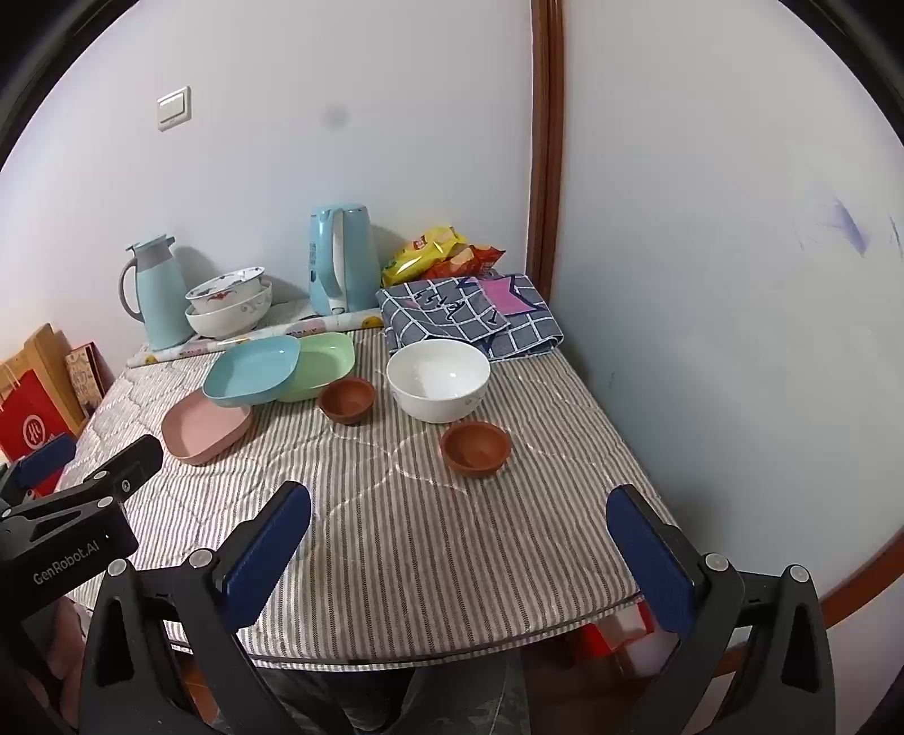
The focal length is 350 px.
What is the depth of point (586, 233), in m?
0.597
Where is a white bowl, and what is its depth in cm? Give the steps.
Position in the image: (438, 379)
Opposite edges: (389, 381), (487, 381)
Size in pixels = 487 - 389 = 98 px
Physical size ≈ 11.7 cm
Depth = focal length × physical size / size in pixels = 350 × 11.7 / 98 = 41.8 cm
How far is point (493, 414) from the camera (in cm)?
43.1
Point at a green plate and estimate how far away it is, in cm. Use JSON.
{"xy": [327, 355], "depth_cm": 52.6}
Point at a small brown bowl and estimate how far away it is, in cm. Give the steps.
Position in the image: (475, 448)
Opposite edges: (440, 442), (509, 455)
Size in pixels = √((509 - 440)² + (455 - 442)²) = 70 px
Physical size ≈ 7.2 cm
Depth = focal length × physical size / size in pixels = 350 × 7.2 / 70 = 36.0 cm
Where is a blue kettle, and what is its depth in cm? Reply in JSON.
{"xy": [343, 254], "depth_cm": 55.0}
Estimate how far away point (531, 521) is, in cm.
31.5
